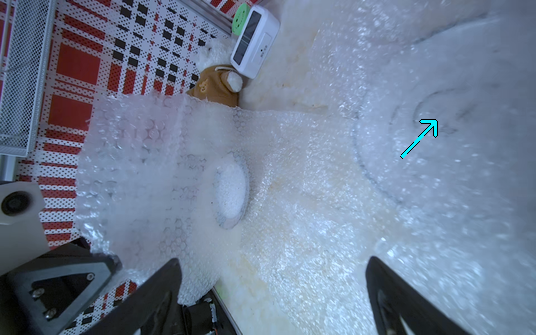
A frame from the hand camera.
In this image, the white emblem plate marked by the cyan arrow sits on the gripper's right.
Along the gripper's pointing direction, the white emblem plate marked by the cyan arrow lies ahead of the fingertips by 13 cm.
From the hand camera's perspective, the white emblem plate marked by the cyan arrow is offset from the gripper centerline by 4 cm up.
